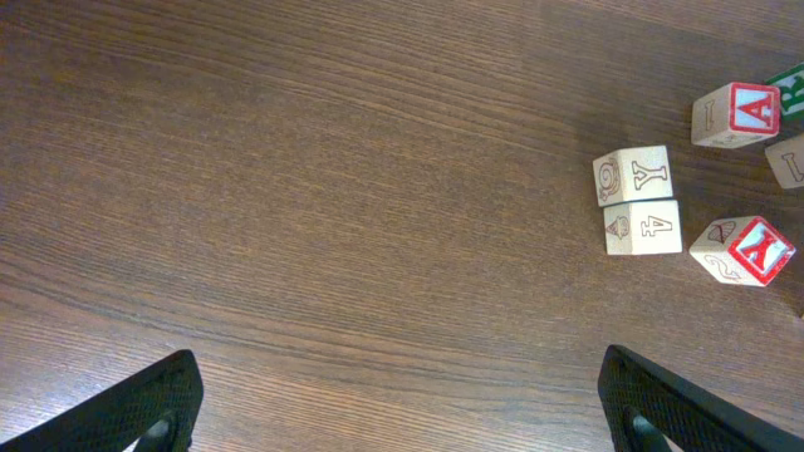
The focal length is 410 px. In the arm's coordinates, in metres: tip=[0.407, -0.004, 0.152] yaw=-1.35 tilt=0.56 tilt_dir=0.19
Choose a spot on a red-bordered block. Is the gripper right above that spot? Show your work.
Red-bordered block: at (760, 250)
Spot straight below the gripper: (395, 307)
Error right in the image ~ 0.210 m
Error up in the image ~ 0.037 m
Image right, in the arm's axes = (cos(yaw), sin(yaw)) = (cos(-1.35), sin(-1.35)) = (0.219, -0.976)
Image up, in the arm's axes = (-sin(yaw), cos(yaw)) = (0.976, 0.219)
Move = error right * image right + error up * image up = 0.210 * (0.219, -0.976) + 0.037 * (0.976, 0.219) = (0.082, -0.197) m
Target = tip + move = (0.407, -0.004) + (0.082, -0.197) = (0.489, -0.201) m
Distance to move = sqrt(0.082**2 + (-0.197)**2) = 0.213 m
Lined up (within 0.02 m)? 0.213 >= 0.02, so no
